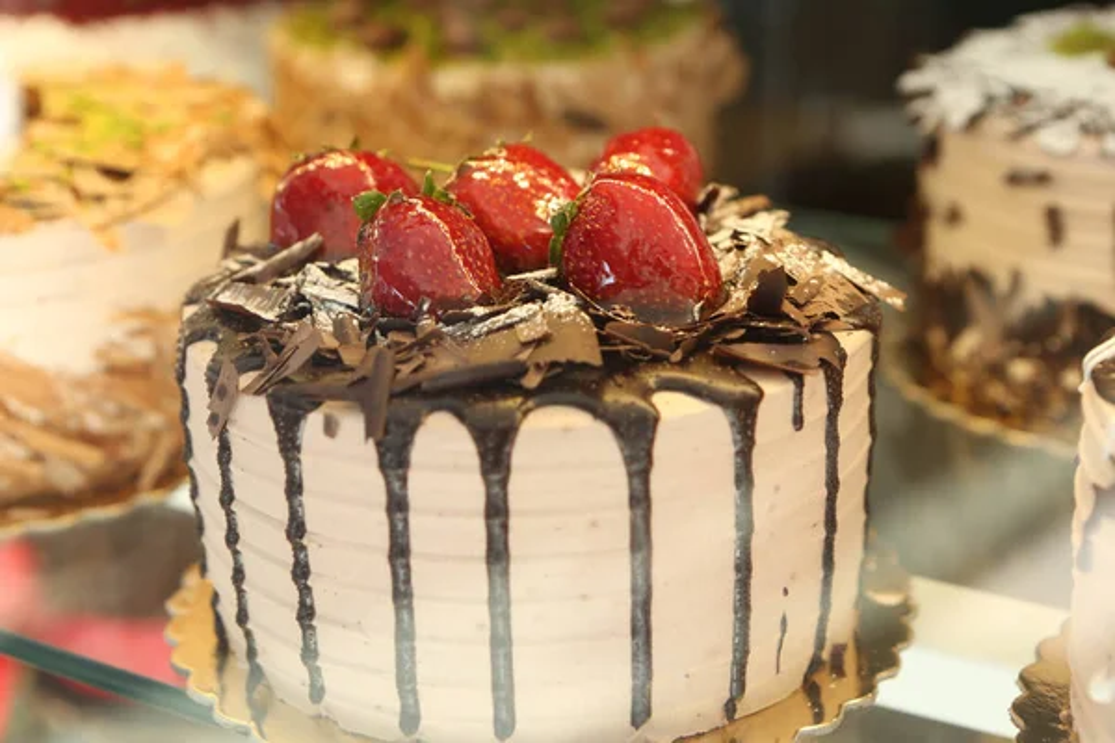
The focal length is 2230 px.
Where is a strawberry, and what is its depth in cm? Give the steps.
Location: (638, 249)
Edges: (571, 207), (718, 301)
Size in the image = √((718 - 571)² + (301 - 207)²) = 174 px
Real size ≈ 4.6 cm
Depth = focal length · real size / size in the image = 2230 · 4.6 / 174 = 59.0 cm
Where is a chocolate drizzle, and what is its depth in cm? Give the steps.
Location: (236, 558)
Edges: (210, 361), (259, 725)
Size in the image = √((259 - 210)² + (725 - 361)²) = 367 px
Real size ≈ 10.3 cm
Depth = focal length · real size / size in the image = 2230 · 10.3 / 367 = 62.6 cm
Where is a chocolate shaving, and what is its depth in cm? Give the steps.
Location: (281, 262)
Edges: (235, 279), (324, 240)
Size in the image = √((324 - 235)² + (279 - 240)²) = 97 px
Real size ≈ 2.7 cm
Depth = focal length · real size / size in the image = 2230 · 2.7 / 97 = 62.1 cm
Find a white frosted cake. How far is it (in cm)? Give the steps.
Location: (536, 469)
Edges: (196, 485), (870, 446)
Size in the image = √((870 - 196)² + (485 - 446)²) = 675 px
Real size ≈ 17.4 cm
Depth = focal length · real size / size in the image = 2230 · 17.4 / 675 = 57.5 cm
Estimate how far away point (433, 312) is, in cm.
57.4
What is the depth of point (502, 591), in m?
0.57
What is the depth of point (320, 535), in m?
0.58
